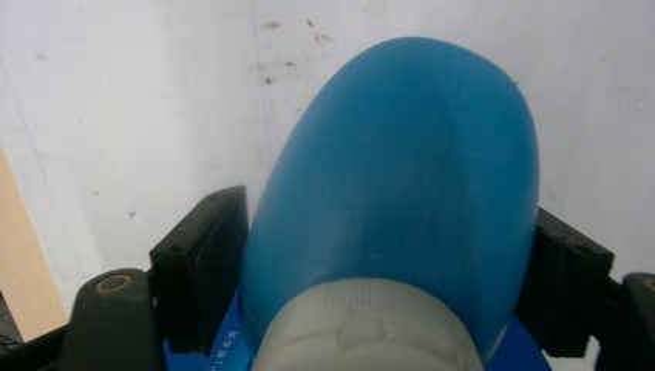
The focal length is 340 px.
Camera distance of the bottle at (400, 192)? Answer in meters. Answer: 0.067 metres
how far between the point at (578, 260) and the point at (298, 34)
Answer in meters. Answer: 0.177 metres
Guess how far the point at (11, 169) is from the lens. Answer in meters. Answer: 0.249 metres
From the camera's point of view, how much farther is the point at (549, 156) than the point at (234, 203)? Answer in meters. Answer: 0.111 metres
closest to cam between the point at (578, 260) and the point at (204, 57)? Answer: the point at (578, 260)
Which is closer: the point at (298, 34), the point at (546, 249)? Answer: the point at (546, 249)
